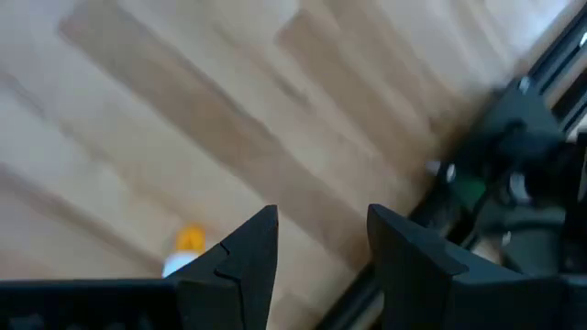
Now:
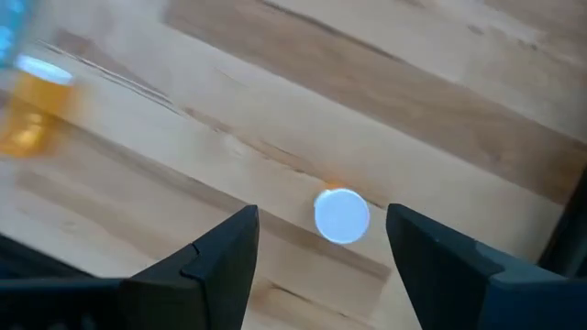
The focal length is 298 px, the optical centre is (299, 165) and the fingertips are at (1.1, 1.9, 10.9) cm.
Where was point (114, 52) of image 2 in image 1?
out of view
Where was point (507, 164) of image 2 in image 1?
[331, 239]
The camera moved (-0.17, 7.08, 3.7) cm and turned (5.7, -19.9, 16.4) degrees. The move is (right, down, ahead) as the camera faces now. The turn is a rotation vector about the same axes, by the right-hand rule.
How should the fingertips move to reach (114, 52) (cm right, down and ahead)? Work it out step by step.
In image 1: out of view, so can't triangulate
Estimated depth ≈ 20.2 cm
Right of the camera ≈ -12.7 cm
Down from the camera ≈ -7.7 cm
Offset = (right, down, depth) − fingertips = (-12.7, -7.7, 20.2) − (1.1, 1.9, 10.9) = (-13.8, -9.6, 9.3) cm
Would closing now pinch that exact spot? no
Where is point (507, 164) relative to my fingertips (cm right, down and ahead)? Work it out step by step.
In image 1: (331, 239)
Lens distortion: small
Without the rotation = (331, 239) rotated by (-5.7, 19.9, -16.4) degrees = (475, 252)
Shift in y = 252 − 164 = 88 px
Pixels from centre = 252 − 165 = 87 px
Depth = (focal length × move down − pixels from centre × move ahead) ÷ shift = (298 × 7.08 − 87 × 3.7) ÷ 88 = (2109.84 − 321.9) ÷ 88 = 1787.94 ÷ 88 = 20.3 cm
Right of the camera = (x − centre x) × depth ÷ focal length = (507 − 299) × 20.3 ÷ 298 = 14.2 cm
Down from the camera = (y − centre y) × depth ÷ focal length = (164 − 165) × 20.3 ÷ 298 = -0.1 cm
Offset = (right, down, depth) − fingertips = (14.2, -0.1, 20.3) − (1.1, 1.9, 10.9) = (13.1, -2.0, 9.4) cm
Would closing now pinch that exact spot? no
